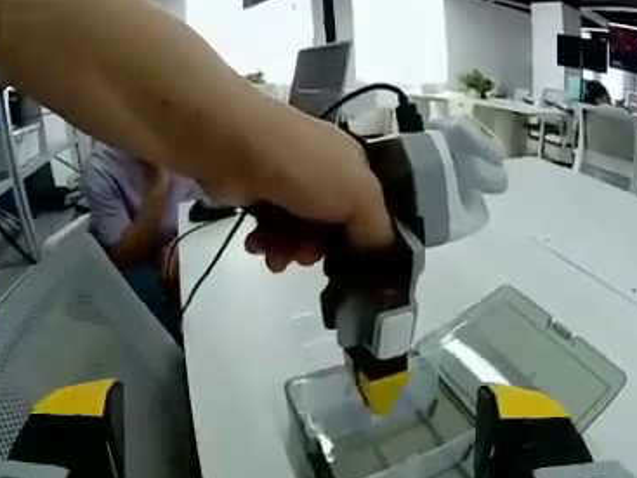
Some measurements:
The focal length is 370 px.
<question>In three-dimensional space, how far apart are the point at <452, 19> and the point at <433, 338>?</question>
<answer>About 538.4 centimeters.</answer>
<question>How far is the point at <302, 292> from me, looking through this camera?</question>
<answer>About 47.4 centimeters.</answer>
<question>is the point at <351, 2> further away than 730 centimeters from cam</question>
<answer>No.</answer>
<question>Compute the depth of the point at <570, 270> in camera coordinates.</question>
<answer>About 48.2 centimeters.</answer>
